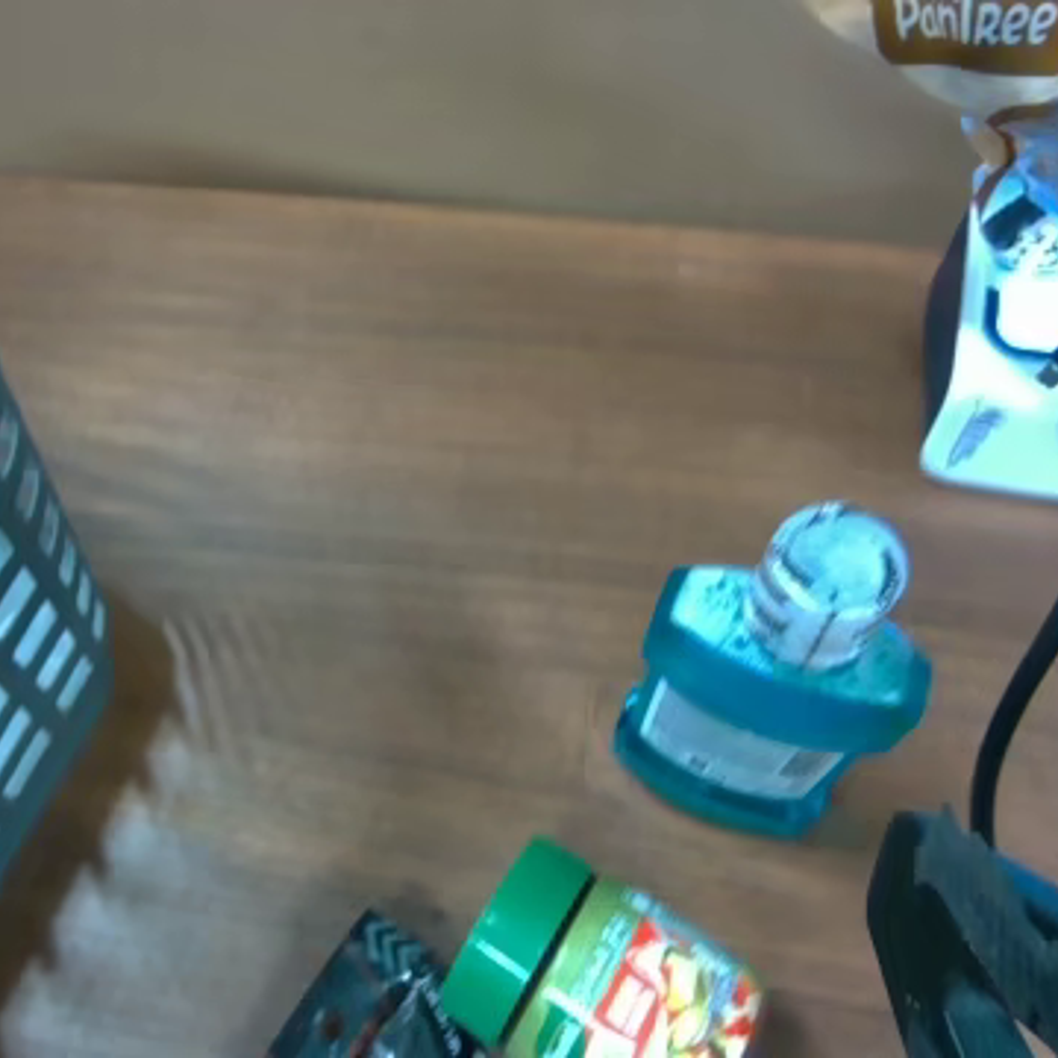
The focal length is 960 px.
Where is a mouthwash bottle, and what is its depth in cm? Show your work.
Pixel: (786, 686)
Endpoints: (657, 615), (920, 716)
Apparent span = sqrt((920 - 657)^2 + (716 - 615)^2) = 282 px
Physical span: about 7.2 cm
Depth = focal length * physical span / apparent span = 960 * 7.2 / 282 = 24.5 cm
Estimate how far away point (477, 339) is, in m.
0.51
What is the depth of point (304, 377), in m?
0.51
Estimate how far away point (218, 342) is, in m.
0.53
